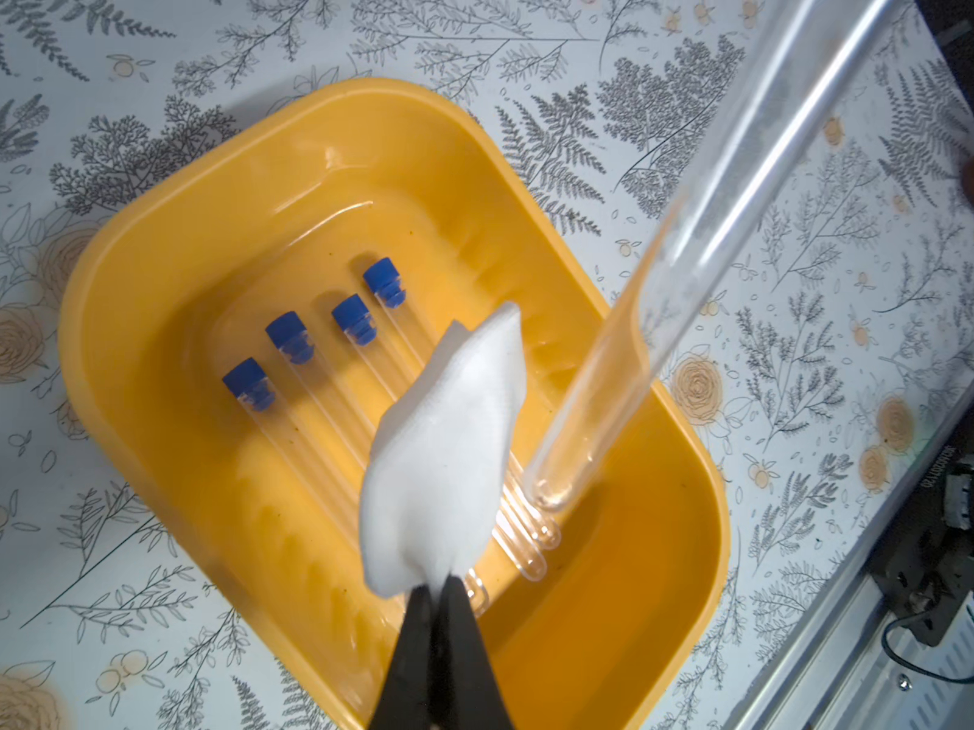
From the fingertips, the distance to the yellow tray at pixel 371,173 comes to 0.17 meters.
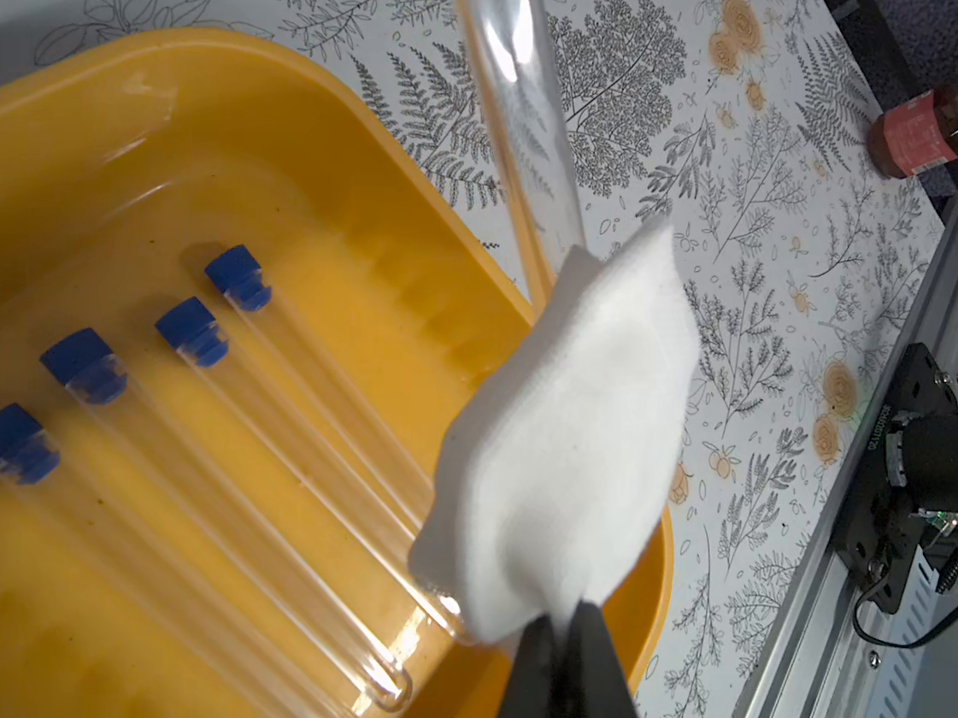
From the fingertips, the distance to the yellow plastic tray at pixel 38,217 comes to 0.19 meters.
